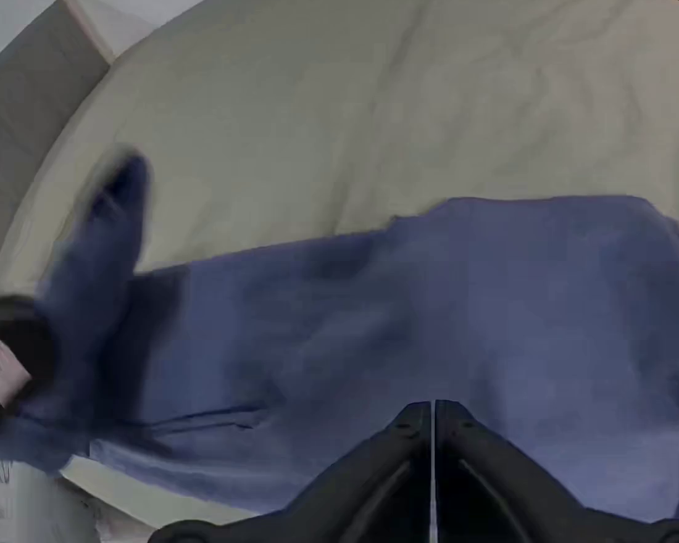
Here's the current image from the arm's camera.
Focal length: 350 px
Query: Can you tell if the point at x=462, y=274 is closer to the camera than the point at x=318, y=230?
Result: Yes
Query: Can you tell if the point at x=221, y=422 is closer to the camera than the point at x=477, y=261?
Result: No
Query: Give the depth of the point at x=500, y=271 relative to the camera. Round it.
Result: Approx. 15 cm
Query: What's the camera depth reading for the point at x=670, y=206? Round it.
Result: Approx. 15 cm
